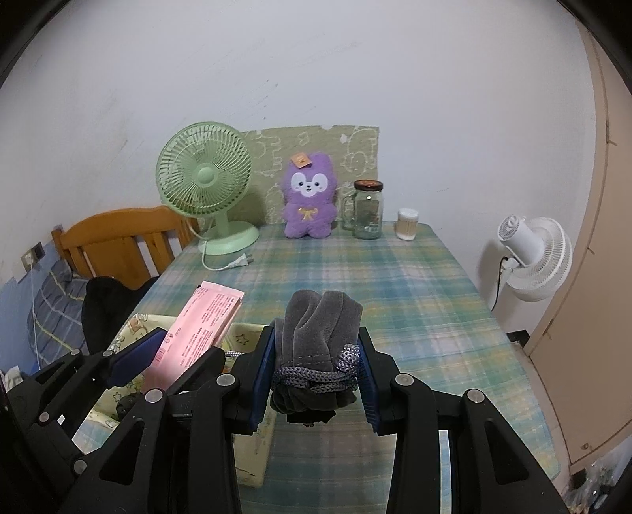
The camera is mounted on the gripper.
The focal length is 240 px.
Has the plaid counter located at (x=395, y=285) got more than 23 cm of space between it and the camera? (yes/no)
yes

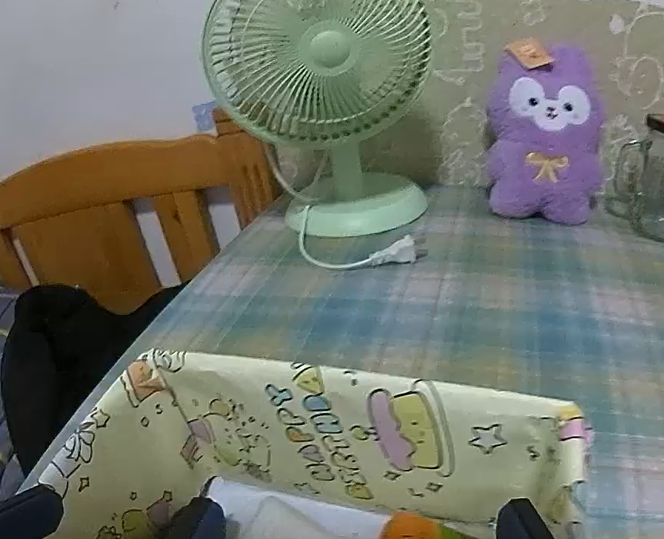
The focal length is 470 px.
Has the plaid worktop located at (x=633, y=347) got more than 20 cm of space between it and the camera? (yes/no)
yes

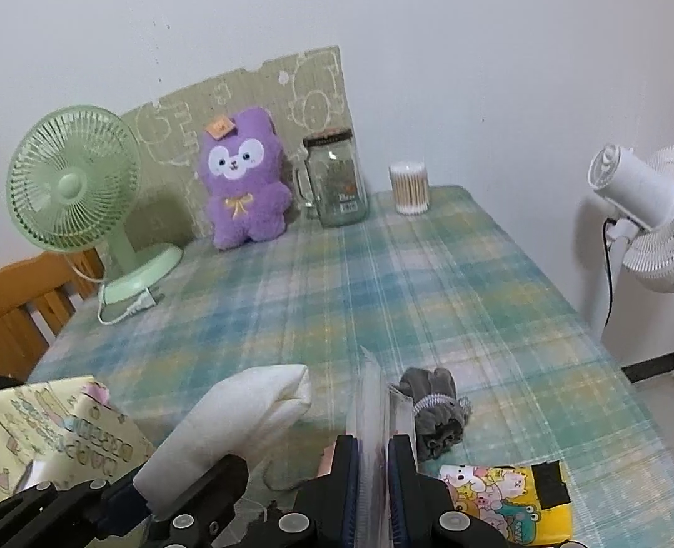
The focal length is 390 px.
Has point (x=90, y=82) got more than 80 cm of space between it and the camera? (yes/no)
no

